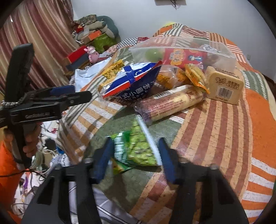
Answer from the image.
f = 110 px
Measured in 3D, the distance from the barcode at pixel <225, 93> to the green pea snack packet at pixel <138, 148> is 171mm.
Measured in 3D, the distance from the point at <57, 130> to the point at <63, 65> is 1313mm.
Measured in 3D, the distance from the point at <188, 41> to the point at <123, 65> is 227mm.
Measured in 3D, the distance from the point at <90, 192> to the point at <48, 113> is 93mm.
